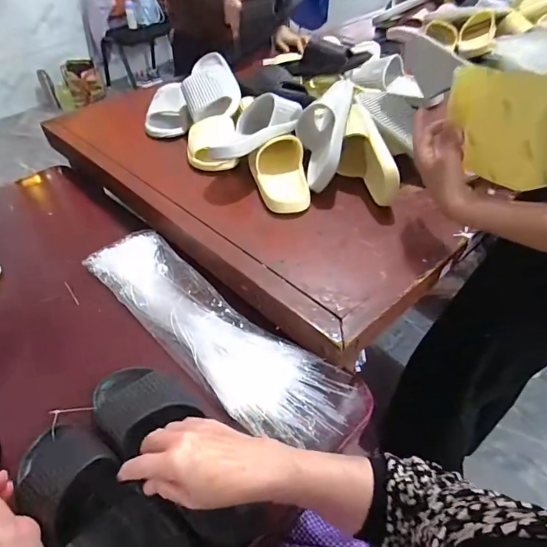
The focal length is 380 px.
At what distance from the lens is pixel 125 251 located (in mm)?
701

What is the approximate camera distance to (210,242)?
2.046ft

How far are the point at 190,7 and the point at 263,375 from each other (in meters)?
1.181

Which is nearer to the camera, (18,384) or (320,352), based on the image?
(320,352)

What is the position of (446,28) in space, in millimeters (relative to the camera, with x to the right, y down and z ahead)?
(514, -729, 1234)

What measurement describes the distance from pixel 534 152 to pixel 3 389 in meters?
0.859

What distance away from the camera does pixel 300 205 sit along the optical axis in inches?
26.37

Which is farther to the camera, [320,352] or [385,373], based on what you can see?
[385,373]

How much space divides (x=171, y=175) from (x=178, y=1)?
71.4 cm

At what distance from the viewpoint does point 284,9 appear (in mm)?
920

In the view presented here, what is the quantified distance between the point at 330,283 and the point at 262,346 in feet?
0.439

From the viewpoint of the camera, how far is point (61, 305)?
0.755m

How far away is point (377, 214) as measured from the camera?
66.5 cm

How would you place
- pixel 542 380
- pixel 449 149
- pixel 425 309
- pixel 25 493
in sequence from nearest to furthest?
pixel 25 493, pixel 449 149, pixel 542 380, pixel 425 309

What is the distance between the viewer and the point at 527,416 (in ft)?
4.229

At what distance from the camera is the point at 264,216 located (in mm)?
686

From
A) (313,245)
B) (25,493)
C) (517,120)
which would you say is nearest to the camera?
(25,493)

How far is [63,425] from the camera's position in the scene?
468 millimetres

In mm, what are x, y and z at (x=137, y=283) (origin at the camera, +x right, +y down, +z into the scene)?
(-233, 18, 649)

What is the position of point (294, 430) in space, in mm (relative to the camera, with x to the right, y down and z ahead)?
(25, 195, 462)

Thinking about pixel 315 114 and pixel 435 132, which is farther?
pixel 315 114

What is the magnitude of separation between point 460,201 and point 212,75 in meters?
0.627

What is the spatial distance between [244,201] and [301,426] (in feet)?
1.379
